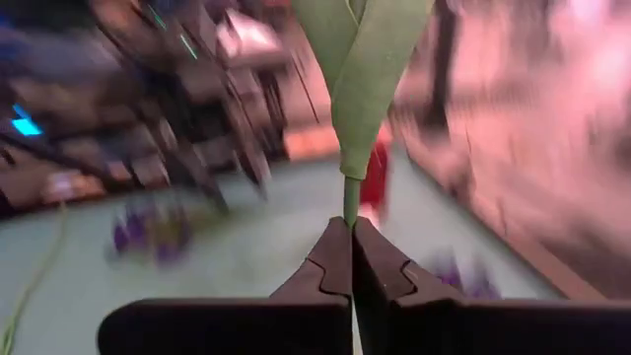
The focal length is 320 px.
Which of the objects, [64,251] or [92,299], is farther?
[64,251]

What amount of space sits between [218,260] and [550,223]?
6.221ft

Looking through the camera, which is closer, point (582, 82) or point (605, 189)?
point (605, 189)

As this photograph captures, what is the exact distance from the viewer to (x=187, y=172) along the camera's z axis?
0.332 metres

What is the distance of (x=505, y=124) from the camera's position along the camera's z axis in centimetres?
282.8

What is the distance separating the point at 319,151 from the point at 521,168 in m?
2.061

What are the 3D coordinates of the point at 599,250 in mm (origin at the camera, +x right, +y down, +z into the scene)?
(1365, 346, 1543)

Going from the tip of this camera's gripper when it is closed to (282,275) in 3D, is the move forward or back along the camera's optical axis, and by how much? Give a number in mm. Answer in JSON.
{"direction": "forward", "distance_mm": 331}

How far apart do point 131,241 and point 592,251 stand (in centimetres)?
195.0

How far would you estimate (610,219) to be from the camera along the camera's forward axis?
5.680 feet

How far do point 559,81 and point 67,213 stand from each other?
3.828 meters

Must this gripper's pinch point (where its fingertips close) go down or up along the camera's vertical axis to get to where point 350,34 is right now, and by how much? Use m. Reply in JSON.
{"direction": "up", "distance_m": 0.060}

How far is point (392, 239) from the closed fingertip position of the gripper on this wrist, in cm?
40.3

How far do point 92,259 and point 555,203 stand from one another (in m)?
2.221

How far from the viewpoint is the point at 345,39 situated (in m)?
0.092

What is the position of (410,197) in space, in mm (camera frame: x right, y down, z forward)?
(165, 32, 580)

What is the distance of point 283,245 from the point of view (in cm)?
48.9

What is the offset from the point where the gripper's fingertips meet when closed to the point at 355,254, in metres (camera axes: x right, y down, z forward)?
(-0.001, 0.001, -0.024)

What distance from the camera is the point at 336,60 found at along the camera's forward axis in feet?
0.309

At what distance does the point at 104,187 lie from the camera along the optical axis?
0.589 metres

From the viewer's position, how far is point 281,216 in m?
0.544

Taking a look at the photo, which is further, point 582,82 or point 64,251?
point 582,82

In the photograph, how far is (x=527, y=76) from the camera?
10.445 ft

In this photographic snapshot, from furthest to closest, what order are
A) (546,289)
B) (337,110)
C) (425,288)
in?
(546,289)
(337,110)
(425,288)

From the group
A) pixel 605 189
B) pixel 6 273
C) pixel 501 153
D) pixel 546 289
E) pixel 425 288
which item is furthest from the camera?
pixel 501 153

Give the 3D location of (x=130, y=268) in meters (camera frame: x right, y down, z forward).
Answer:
(-0.272, 0.128, 0.457)

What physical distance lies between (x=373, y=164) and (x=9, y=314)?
0.510 meters
